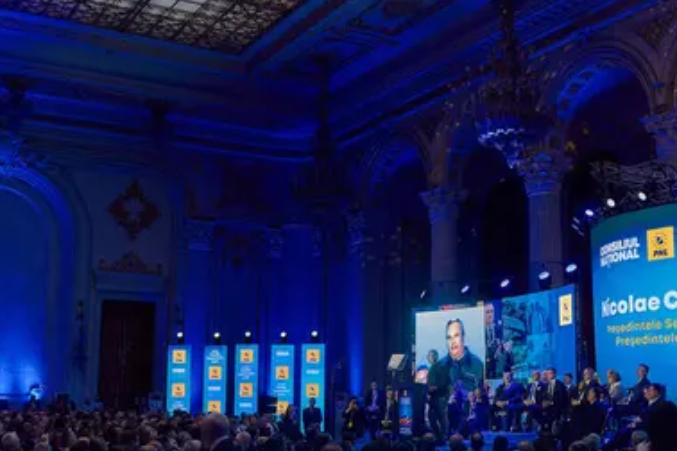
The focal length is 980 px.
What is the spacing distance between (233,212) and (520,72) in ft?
37.0

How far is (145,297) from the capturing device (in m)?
20.2

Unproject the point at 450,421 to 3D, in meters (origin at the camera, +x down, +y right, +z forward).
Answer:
(2.97, 1.70, 14.67)

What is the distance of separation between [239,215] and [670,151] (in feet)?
34.0

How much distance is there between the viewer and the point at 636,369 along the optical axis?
464 inches

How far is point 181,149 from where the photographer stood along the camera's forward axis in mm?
20392

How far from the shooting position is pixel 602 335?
12524 millimetres

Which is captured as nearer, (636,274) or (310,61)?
(636,274)

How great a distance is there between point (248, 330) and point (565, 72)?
9277 mm

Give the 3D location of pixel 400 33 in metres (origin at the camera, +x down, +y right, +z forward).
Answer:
(-3.41, 1.10, 17.31)

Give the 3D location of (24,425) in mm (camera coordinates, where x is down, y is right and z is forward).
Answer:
(2103, -3299, 10463)

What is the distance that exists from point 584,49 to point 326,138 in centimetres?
470

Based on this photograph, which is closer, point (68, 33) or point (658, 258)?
point (658, 258)

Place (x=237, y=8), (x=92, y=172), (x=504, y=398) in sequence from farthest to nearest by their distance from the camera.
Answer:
(x=92, y=172), (x=237, y=8), (x=504, y=398)

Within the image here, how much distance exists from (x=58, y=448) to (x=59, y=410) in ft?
21.2

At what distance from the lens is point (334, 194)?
15152mm

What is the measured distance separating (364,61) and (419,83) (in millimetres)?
1492

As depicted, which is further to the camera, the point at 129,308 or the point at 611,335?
the point at 129,308

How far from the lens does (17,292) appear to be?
19.4 meters

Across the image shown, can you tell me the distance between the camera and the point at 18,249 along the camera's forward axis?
64.0 ft

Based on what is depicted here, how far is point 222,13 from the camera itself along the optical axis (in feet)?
56.2

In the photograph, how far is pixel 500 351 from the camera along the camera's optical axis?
48.7 feet

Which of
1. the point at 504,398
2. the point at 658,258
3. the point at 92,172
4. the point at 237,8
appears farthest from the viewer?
the point at 92,172
